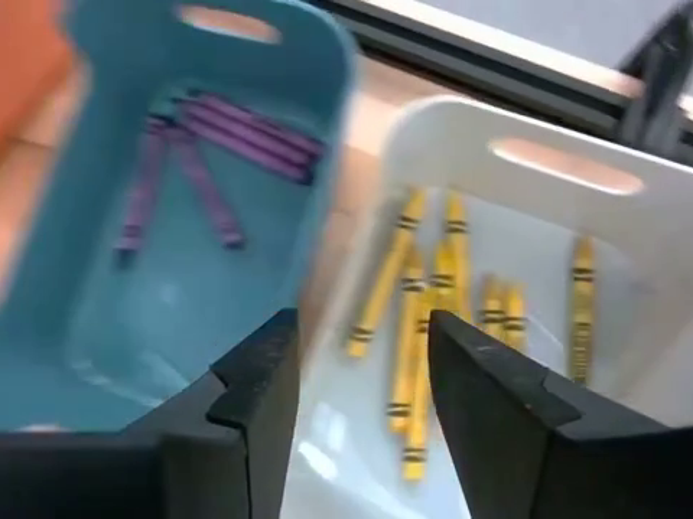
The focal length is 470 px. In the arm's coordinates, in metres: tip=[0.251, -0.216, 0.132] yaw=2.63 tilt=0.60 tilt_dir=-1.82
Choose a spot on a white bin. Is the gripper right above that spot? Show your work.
White bin: at (679, 189)
Where the gripper would land: (397, 349)
Gap right in the picture ≈ 0.105 m
Gap up in the picture ≈ 0.054 m
Picture right, in the arm's axes = (cos(yaw), sin(yaw)) = (cos(2.63), sin(2.63)) = (-0.872, 0.490)
Picture up, in the arm's axes = (-sin(yaw), cos(yaw)) = (-0.490, -0.872)
Move = gap right * picture right + gap up * picture up = 0.105 * (-0.872, 0.490) + 0.054 * (-0.490, -0.872) = (-0.118, 0.004) m
Goal = tip + move = (0.251, -0.216) + (-0.118, 0.004) = (0.133, -0.212) m
Distance to move = sqrt((-0.118)^2 + 0.004^2) = 0.118 m
Lined up (within 0.02 m)? 0.118 >= 0.02, so no
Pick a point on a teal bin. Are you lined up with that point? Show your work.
Teal bin: at (88, 332)
Where the gripper would land: (397, 349)
Gap right in the picture ≈ -0.168 m
Gap up in the picture ≈ 0.010 m
Picture right, in the arm's axes = (cos(yaw), sin(yaw)) = (cos(2.63), sin(2.63)) = (-0.872, 0.490)
Picture up, in the arm's axes = (-sin(yaw), cos(yaw)) = (-0.490, -0.872)
Move = gap right * picture right + gap up * picture up = -0.168 * (-0.872, 0.490) + 0.010 * (-0.490, -0.872) = (0.142, -0.091) m
Goal = tip + move = (0.251, -0.216) + (0.142, -0.091) = (0.393, -0.307) m
Distance to move = sqrt(0.142^2 + (-0.091)^2) = 0.169 m
Lined up (within 0.02 m)? 0.169 >= 0.02, so no
